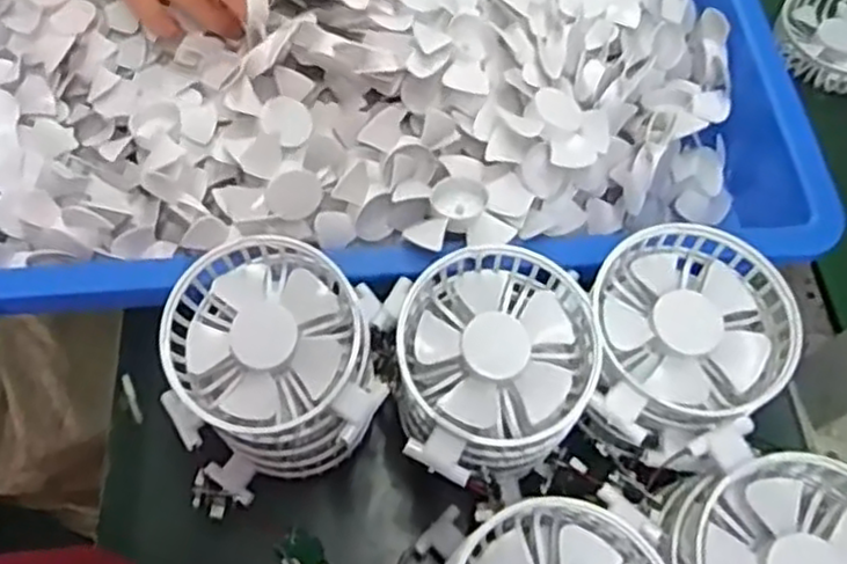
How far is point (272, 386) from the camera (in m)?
0.357
